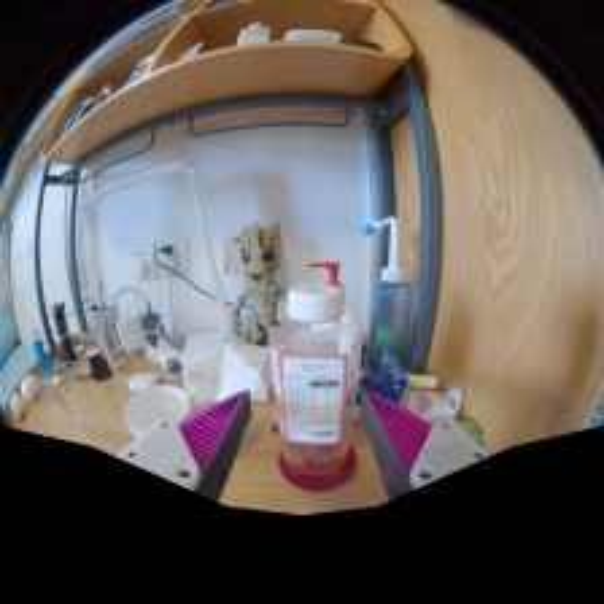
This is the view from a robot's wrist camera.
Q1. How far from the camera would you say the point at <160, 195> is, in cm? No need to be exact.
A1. About 43 cm.

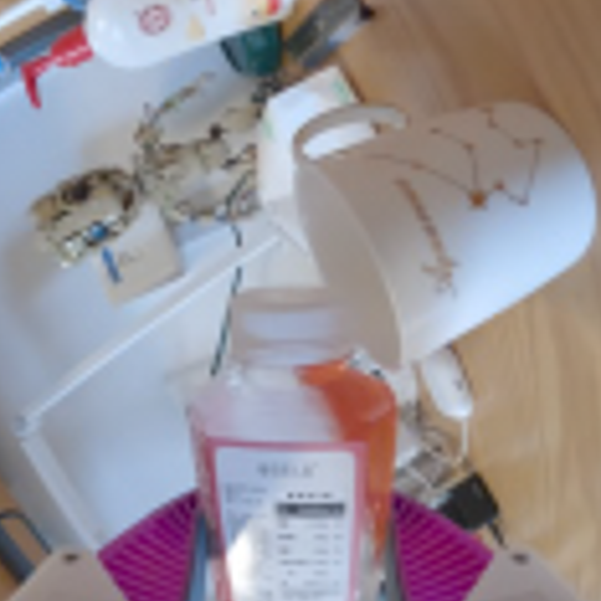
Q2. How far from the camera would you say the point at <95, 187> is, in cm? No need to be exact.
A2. About 31 cm.

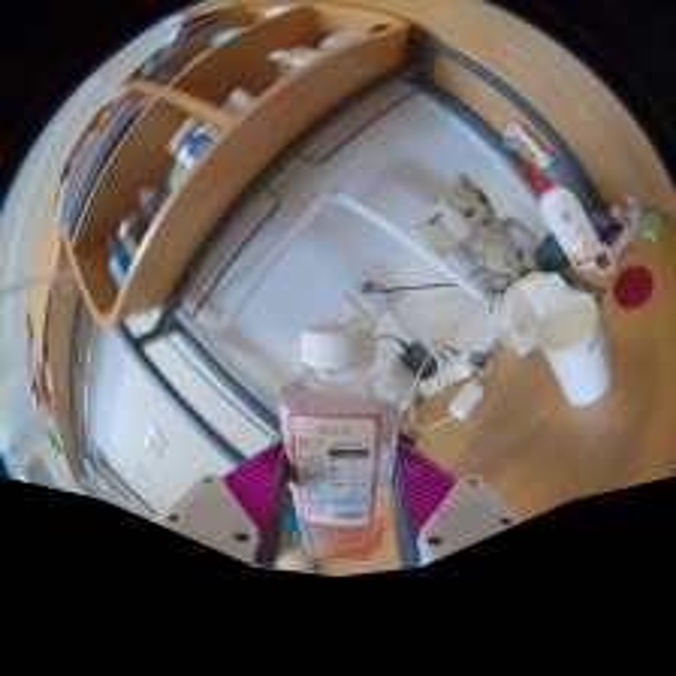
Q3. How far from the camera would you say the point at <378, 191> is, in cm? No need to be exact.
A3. About 48 cm.

